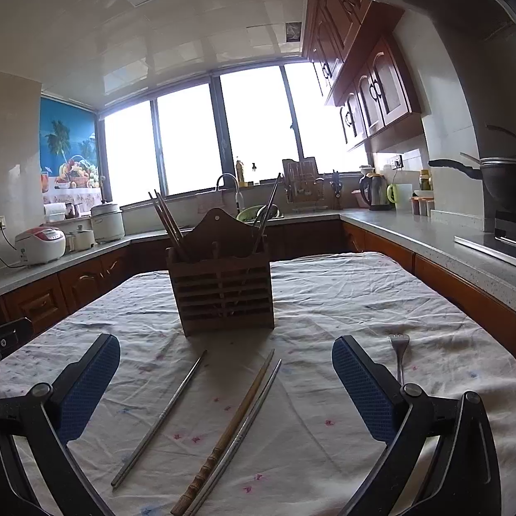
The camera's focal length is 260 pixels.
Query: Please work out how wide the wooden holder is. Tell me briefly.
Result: Close to 14.6 centimeters.
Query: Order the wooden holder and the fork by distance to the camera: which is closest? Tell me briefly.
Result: The fork sits closer.
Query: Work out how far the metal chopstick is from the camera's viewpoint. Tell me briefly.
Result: The metal chopstick sits about 21.3 centimeters away.
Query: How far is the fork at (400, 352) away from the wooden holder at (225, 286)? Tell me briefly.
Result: Best guess: 25.5 centimeters.
